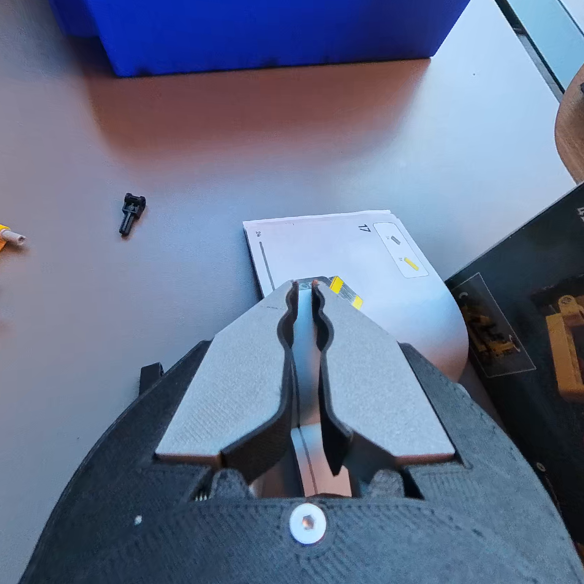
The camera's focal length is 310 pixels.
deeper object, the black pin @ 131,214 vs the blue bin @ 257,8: blue bin
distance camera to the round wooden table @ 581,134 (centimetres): 17.1
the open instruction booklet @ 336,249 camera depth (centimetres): 17.6
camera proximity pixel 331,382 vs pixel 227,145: pixel 331,382
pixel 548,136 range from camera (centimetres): 27.7
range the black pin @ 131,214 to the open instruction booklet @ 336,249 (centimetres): 11.1
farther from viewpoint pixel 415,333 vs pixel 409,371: pixel 415,333
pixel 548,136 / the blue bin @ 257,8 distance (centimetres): 26.6
